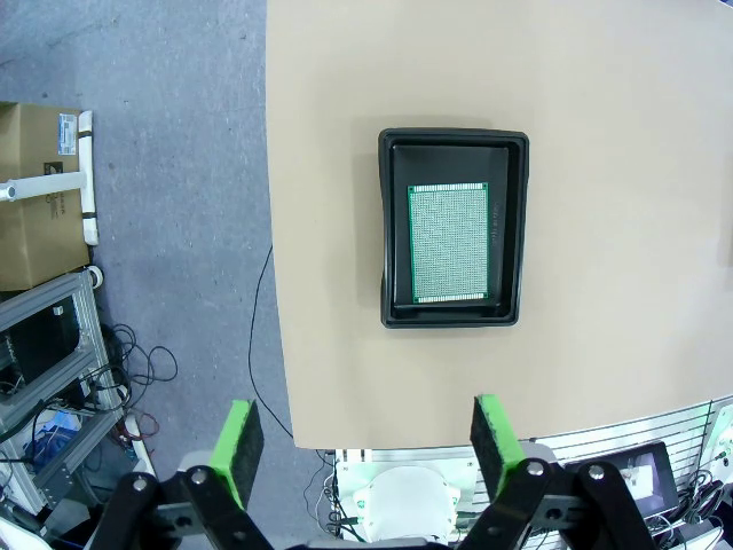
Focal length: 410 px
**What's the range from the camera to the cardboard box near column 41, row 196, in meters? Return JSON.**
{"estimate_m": 1.010}

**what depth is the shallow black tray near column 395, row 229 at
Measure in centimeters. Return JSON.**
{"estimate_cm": 40.2}

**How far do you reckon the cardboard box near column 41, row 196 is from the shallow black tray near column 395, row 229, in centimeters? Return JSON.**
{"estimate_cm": 125.1}

